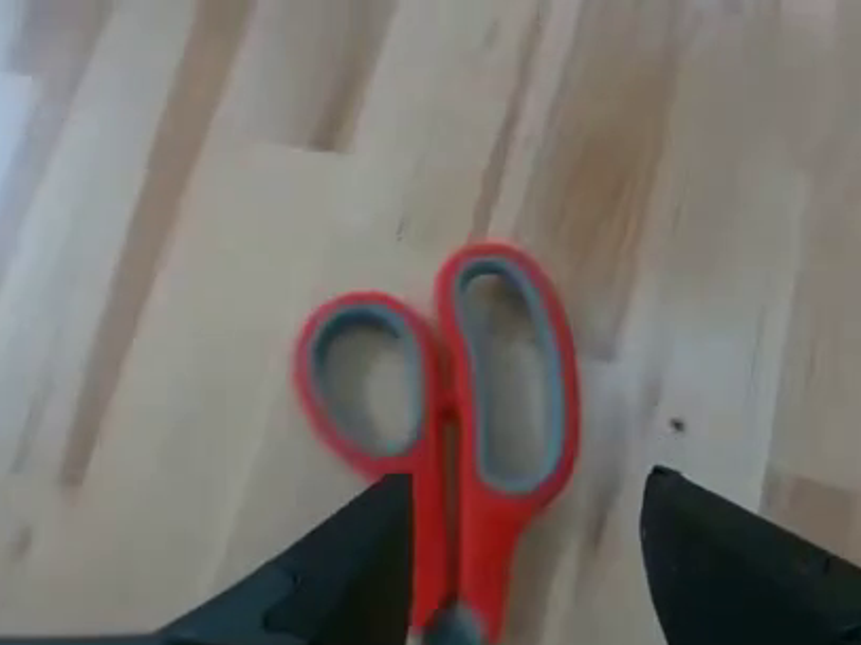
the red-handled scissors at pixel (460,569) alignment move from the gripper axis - left by 0.014 metres and down by 0.046 metres
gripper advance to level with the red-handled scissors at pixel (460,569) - 0.049 metres
